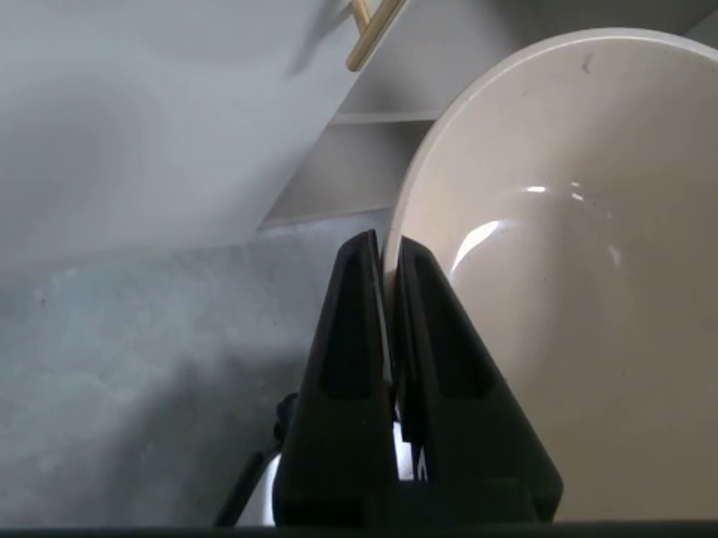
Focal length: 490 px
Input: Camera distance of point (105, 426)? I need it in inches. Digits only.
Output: 26.3
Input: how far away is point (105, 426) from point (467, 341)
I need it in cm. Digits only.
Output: 72.2
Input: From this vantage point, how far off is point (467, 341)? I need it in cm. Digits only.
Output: 8.5
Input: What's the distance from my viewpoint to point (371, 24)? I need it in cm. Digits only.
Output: 30.0
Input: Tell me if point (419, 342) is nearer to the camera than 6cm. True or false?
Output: False.
